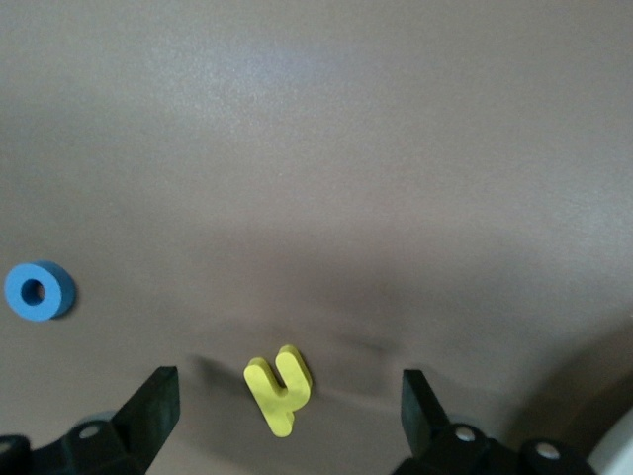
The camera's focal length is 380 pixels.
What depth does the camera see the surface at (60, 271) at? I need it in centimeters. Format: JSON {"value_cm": 16}
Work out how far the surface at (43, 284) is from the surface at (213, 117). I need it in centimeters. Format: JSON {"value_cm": 10}
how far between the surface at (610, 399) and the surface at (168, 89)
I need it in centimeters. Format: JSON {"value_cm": 21}
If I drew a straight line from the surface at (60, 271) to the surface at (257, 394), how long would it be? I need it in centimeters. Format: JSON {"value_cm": 10}
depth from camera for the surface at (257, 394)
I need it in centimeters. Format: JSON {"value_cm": 16}
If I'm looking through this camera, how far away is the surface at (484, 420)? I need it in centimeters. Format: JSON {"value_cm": 16}
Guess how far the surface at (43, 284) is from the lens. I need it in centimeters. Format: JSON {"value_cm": 16}
